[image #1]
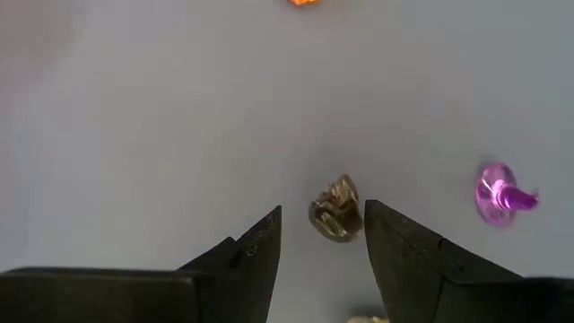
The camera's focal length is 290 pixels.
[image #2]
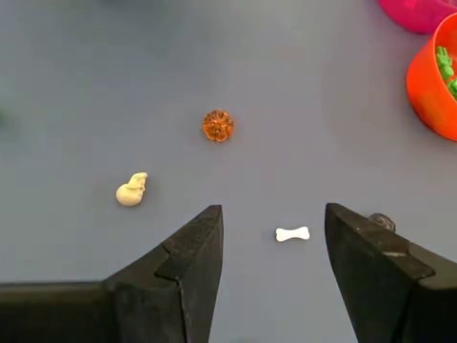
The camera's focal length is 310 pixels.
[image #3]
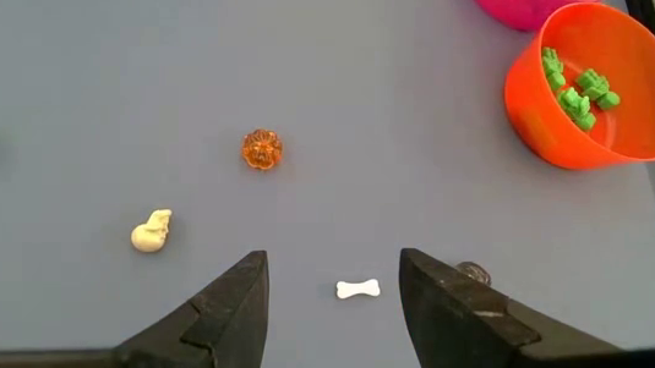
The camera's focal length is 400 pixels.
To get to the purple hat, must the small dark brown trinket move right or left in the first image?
Right.
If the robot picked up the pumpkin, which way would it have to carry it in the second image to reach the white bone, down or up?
Down.
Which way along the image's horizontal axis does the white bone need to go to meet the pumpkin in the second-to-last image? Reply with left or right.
Left.
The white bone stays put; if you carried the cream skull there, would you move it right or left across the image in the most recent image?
Right.
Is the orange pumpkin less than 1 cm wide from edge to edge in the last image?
No.
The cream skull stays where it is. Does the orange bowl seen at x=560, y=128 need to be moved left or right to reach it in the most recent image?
Left.
